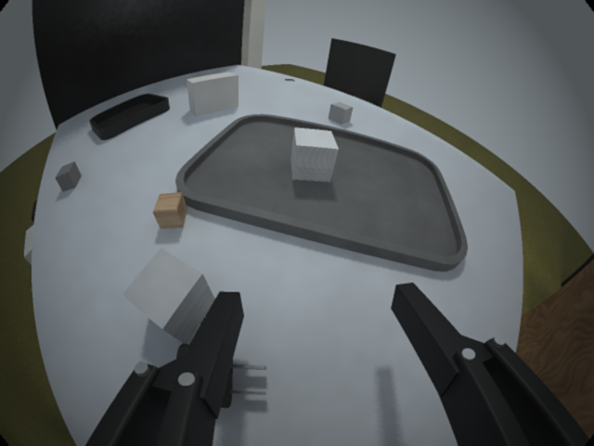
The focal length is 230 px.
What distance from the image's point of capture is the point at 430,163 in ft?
0.805

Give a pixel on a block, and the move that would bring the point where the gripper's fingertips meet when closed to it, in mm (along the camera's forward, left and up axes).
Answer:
(171, 295), offset (-5, 66, 3)

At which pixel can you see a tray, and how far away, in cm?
(351, 201), 18.5 cm

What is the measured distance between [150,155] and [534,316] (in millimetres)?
799

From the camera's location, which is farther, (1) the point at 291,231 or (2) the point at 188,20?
(2) the point at 188,20

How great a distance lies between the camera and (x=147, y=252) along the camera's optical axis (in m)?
0.133

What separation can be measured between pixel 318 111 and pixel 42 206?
41.2cm

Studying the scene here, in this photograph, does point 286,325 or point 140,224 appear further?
point 140,224

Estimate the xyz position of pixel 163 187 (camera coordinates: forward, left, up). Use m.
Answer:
(0.178, 0.120, 0.032)

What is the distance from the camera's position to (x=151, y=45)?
0.379 meters

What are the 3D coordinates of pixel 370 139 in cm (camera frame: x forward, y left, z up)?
(26.2, -9.3, 10.5)

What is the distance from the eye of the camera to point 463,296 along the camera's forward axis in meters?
0.134

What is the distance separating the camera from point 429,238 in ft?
0.548

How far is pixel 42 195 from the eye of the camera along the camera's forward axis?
0.493 ft

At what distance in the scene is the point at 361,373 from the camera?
9.9cm

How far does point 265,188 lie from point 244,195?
1.9cm

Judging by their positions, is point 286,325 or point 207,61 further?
point 207,61

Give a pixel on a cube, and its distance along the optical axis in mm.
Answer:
[68,177], 152 mm

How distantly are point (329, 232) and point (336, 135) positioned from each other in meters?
0.171

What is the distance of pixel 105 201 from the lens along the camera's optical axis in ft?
0.519
